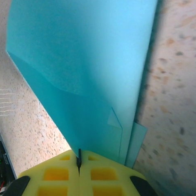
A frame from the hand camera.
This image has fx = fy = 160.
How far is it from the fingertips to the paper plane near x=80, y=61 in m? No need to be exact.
0.06 m
